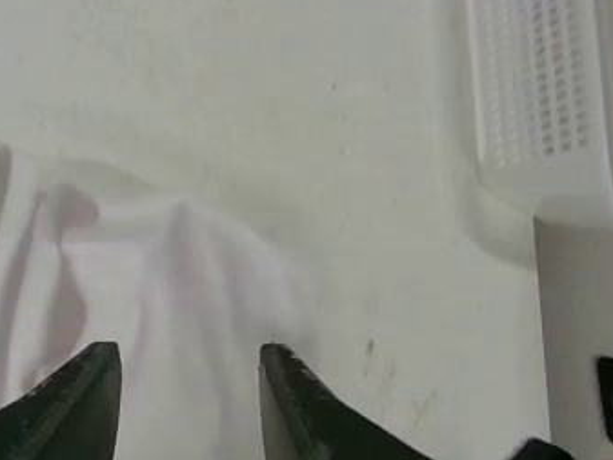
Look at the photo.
[request] For this image, determine the depth of the thin white fabric garment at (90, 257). [cm]
[reply] 27
[request] Does the hand's line of travel pass the thin white fabric garment at a distance of 4 cm or less? Yes or no?
[reply] no
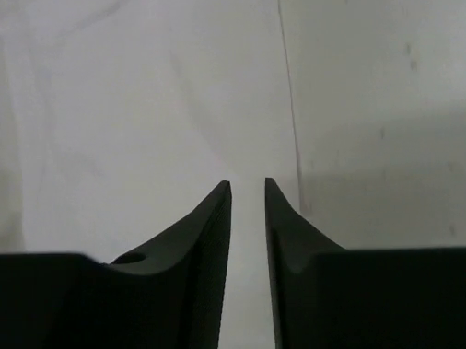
[request] For this image, determine the depth of the thin white fabric garment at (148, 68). [cm]
[reply] 27
[request] Does the hand's line of travel pass the thin white fabric garment at a distance of 5 cm or less? Yes or no?
[reply] no
